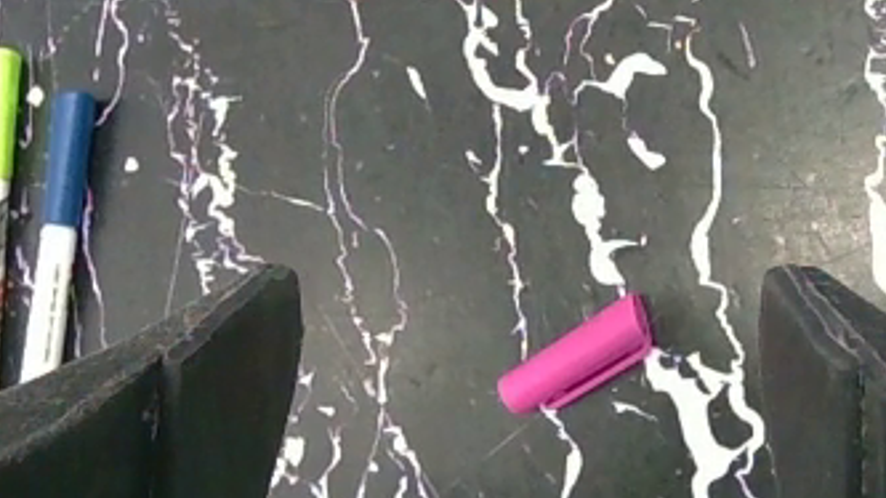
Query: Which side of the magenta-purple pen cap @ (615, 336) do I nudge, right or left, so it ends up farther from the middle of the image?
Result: left
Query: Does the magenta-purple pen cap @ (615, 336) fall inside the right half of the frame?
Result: yes
